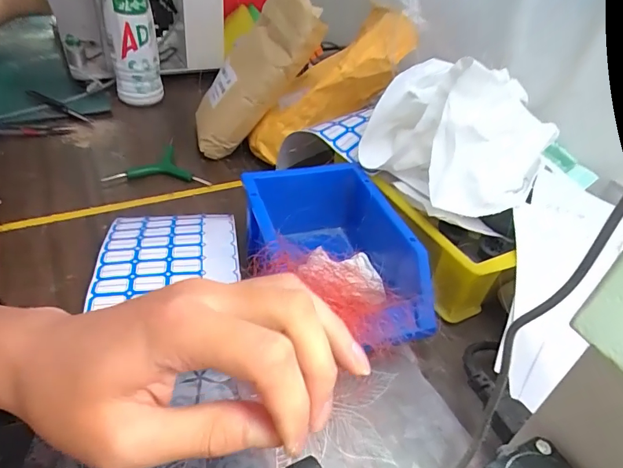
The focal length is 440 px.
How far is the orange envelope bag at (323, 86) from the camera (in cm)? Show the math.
Edges: (258, 157), (410, 19)
Real span across the view ≈ 25.4 cm
Apparent span = √((410 − 258)² + (157 − 19)²) = 205 px
Depth = focal length × real span / apparent span = 440 × 25.4 / 205 = 54.5 cm
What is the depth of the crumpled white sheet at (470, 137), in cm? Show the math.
Edges: (379, 98), (535, 177)
Real span across the view ≈ 16.2 cm
Apparent span = √((535 − 379)² + (177 − 98)²) = 175 px
Depth = focal length × real span / apparent span = 440 × 16.2 / 175 = 40.7 cm
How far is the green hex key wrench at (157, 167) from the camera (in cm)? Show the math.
Edges: (100, 179), (212, 184)
Real span across the view ≈ 13.8 cm
Apparent span = √((212 − 100)² + (184 − 179)²) = 112 px
Depth = focal length × real span / apparent span = 440 × 13.8 / 112 = 54.2 cm
